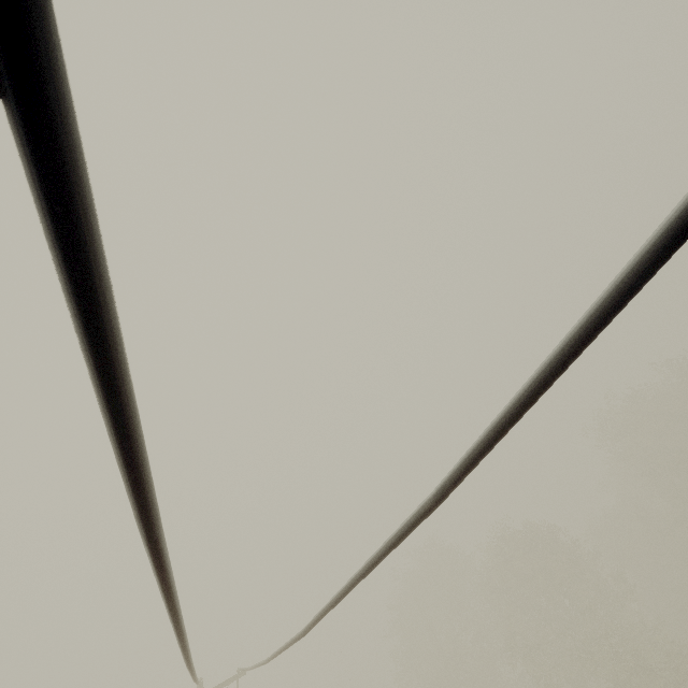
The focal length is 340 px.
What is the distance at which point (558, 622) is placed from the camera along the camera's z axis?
2822 cm

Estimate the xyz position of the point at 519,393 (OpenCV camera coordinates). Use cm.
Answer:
(67, 19, 131)

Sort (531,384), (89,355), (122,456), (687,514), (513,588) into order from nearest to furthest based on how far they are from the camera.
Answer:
(89,355) → (122,456) → (531,384) → (513,588) → (687,514)

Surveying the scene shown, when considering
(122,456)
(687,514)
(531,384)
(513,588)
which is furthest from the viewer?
(687,514)

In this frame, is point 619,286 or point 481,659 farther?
point 481,659

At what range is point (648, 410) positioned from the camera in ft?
97.1

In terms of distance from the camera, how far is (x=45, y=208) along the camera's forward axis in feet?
1.70

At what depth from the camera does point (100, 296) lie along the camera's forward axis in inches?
25.0

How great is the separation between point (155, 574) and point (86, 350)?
1.48 meters

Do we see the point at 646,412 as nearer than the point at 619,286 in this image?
No

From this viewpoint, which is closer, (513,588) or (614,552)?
(513,588)

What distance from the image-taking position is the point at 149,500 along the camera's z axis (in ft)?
3.78

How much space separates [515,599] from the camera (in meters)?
28.9

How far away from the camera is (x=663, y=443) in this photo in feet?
93.9

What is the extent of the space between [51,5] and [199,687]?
685 inches

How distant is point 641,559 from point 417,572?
23334mm

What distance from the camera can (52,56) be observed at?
42 centimetres

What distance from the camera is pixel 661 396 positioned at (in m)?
32.2
